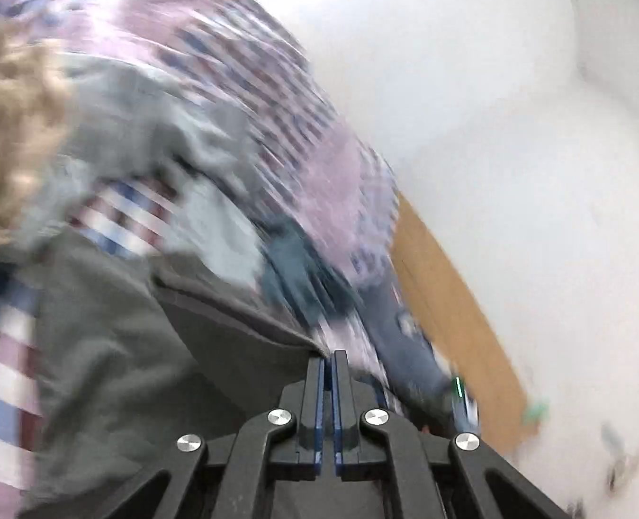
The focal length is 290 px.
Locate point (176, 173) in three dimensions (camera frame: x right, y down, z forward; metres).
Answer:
(-0.194, -0.121, 0.352)

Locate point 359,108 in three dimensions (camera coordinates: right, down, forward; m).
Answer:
(0.185, -0.726, 1.253)

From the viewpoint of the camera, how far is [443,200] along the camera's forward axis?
1153 millimetres

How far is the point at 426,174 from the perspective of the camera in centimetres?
120.4

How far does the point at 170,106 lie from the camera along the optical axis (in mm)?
302

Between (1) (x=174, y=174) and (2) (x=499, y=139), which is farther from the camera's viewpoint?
(2) (x=499, y=139)

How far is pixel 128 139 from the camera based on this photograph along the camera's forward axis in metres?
0.247

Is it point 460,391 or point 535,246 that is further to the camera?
point 535,246

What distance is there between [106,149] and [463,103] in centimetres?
153.4

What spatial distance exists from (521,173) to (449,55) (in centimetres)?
67.7

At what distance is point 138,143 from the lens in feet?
0.886

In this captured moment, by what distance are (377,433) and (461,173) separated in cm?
128.9

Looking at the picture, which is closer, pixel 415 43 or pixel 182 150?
pixel 182 150

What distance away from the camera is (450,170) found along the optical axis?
3.789ft

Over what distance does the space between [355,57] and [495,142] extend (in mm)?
715

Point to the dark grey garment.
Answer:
[131, 373]

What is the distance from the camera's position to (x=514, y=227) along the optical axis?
964mm

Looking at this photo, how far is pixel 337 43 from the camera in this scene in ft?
3.133
